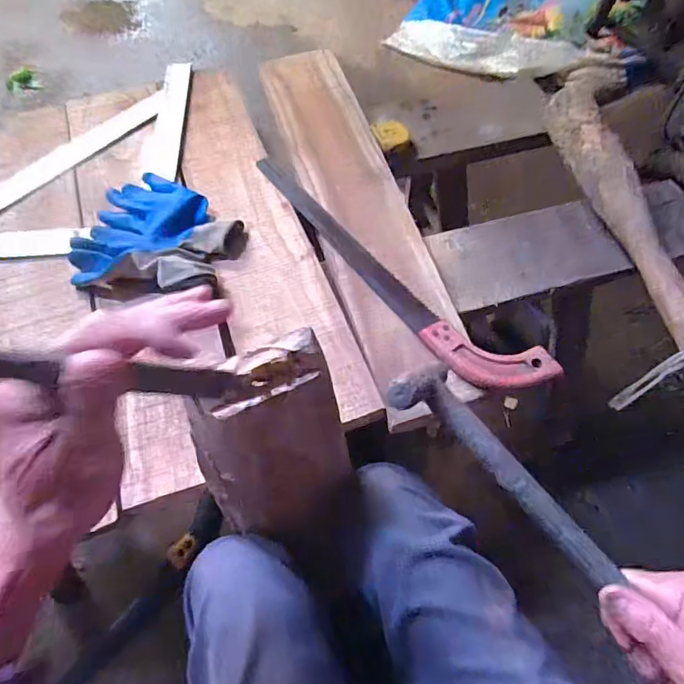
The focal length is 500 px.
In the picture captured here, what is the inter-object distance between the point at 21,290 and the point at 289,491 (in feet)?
1.420

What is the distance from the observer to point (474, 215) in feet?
2.983

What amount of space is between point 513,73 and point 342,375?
1.452m

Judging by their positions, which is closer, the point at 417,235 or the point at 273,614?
the point at 273,614

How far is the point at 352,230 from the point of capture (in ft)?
2.231

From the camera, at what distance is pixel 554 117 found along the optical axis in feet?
2.570

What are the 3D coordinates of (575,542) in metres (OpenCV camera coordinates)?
(0.161, 0.139, 0.348)

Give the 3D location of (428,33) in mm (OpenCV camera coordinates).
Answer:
(291, -1045, 1707)

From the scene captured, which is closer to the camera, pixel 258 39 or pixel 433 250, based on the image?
pixel 433 250

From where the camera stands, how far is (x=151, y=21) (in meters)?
1.915

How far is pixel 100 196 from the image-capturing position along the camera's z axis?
0.707 m

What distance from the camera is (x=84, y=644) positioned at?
2.912 ft

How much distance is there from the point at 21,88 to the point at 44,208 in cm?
140.9

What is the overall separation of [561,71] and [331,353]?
1456mm

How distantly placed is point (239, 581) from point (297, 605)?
0.059 metres

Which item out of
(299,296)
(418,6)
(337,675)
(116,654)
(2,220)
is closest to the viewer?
(337,675)

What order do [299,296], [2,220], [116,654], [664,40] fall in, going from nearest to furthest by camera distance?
[299,296], [2,220], [116,654], [664,40]

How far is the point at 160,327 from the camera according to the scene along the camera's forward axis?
0.826 feet

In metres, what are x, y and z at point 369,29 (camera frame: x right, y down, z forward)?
(0.115, -1.322, 2.133)

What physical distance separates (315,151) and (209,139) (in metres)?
0.165

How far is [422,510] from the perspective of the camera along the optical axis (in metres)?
0.511

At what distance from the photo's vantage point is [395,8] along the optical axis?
204.7 centimetres

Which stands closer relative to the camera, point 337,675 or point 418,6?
point 337,675
